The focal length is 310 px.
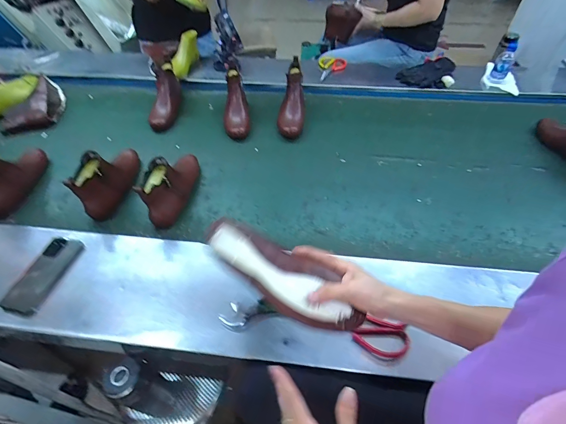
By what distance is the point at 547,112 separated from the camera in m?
1.030

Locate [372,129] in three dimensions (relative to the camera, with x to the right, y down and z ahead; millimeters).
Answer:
(293, -270, 998)

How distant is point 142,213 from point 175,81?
1.816 feet

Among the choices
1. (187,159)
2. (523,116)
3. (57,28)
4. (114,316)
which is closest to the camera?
(114,316)

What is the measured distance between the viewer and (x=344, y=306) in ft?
1.367

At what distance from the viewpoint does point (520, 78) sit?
109.2cm

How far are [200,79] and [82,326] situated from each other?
961 millimetres

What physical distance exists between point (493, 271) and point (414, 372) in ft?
0.928

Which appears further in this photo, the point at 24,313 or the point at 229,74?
the point at 229,74

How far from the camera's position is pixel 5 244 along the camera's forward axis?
720mm

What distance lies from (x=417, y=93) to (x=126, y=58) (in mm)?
1238

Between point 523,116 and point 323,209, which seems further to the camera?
point 523,116

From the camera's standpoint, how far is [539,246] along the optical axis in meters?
0.698

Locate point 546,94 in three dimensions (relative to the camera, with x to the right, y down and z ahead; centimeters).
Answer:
(93.3, -41.6, 108.0)

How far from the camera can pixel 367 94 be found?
1.130m

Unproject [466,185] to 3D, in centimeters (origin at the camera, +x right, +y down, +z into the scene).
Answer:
(50.3, -7.3, 84.0)

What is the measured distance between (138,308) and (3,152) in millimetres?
766

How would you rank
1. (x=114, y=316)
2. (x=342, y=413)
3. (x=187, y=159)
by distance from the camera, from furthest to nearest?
1. (x=187, y=159)
2. (x=114, y=316)
3. (x=342, y=413)

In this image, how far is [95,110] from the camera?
110.9 centimetres

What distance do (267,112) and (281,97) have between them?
0.086m

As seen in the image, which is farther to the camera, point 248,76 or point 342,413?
point 248,76

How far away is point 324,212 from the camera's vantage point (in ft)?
2.596

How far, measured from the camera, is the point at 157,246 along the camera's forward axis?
27.96 inches
